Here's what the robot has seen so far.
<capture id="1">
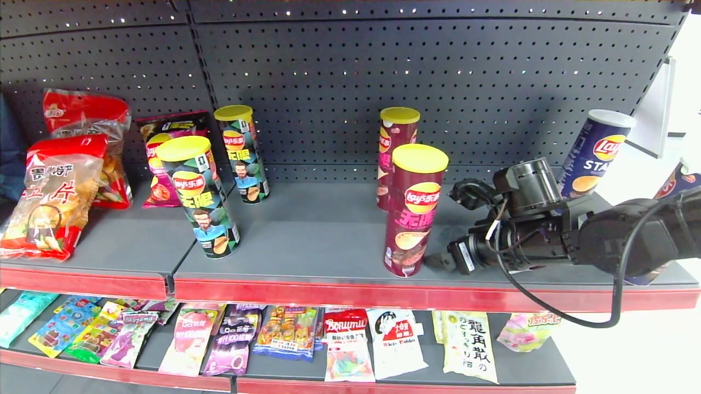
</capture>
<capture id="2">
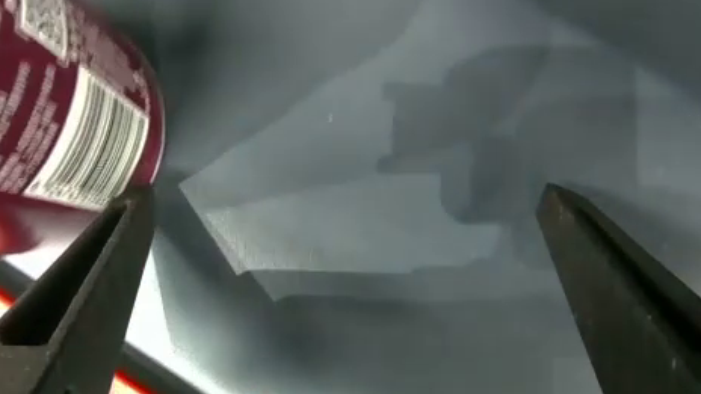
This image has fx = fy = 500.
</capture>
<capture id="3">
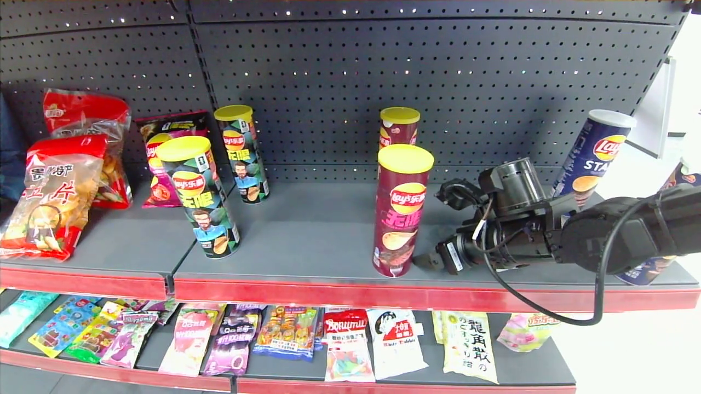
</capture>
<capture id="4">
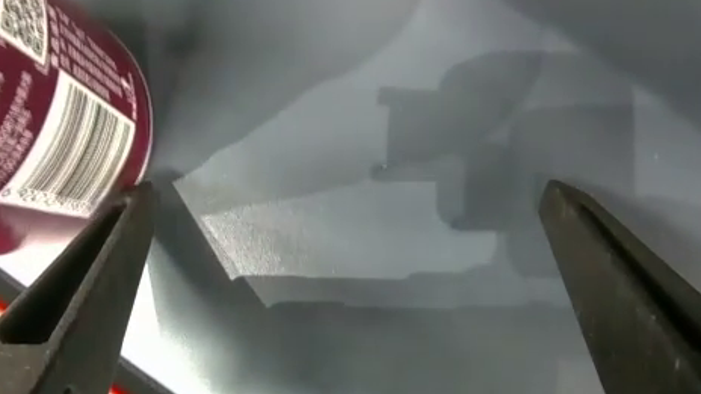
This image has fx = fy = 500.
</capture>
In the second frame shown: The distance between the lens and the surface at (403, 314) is 137 mm.
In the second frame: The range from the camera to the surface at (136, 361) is 137 mm.
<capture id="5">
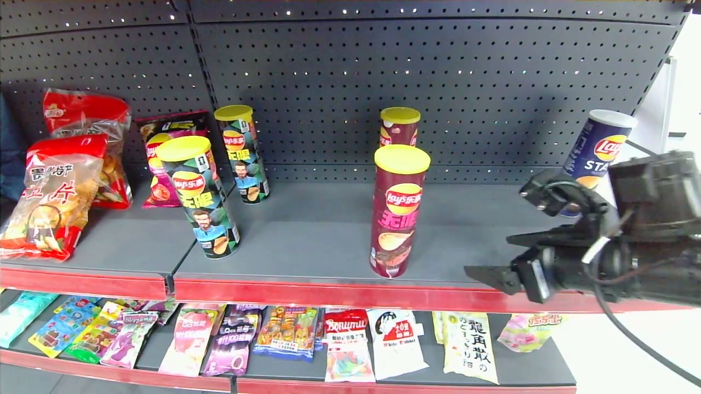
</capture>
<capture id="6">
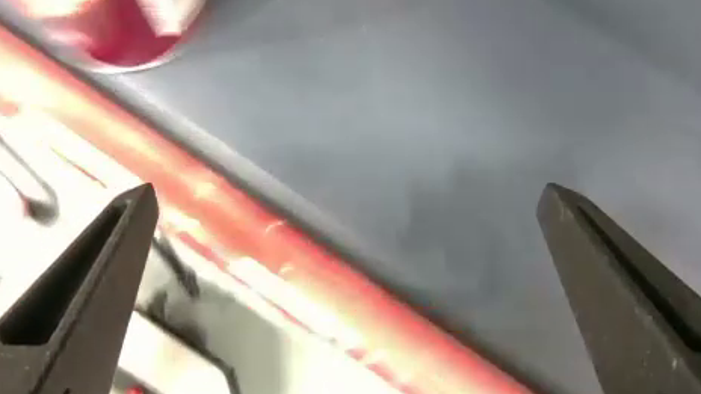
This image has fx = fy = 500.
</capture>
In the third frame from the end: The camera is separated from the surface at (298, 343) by 137 mm.
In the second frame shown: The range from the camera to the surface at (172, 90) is 141 mm.
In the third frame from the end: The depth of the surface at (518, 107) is 138 mm.
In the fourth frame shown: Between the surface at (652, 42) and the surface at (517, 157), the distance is 49 mm.
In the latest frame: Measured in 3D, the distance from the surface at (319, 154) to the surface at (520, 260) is 89 mm.
